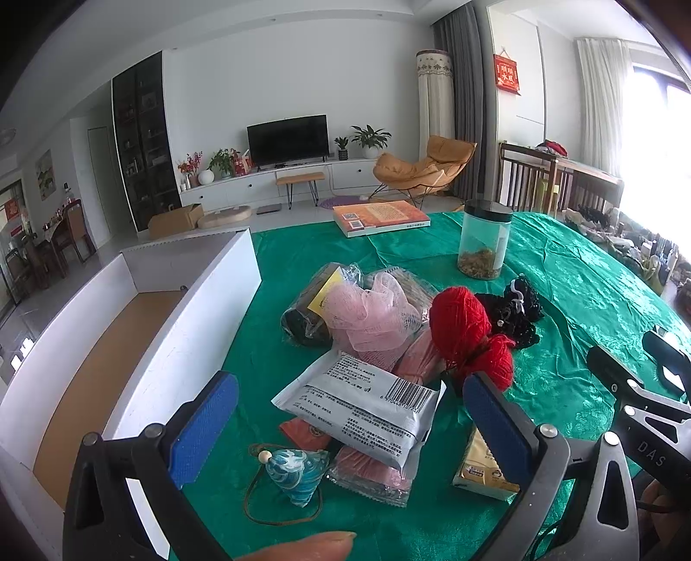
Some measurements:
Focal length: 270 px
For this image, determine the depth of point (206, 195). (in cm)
about 252.0 cm
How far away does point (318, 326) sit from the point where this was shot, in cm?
about 27.8 cm
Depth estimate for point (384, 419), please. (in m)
about 0.185 m
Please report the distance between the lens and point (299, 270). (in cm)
about 46.4 cm
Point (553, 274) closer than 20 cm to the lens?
nope
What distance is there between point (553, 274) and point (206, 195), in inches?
about 122.3 in
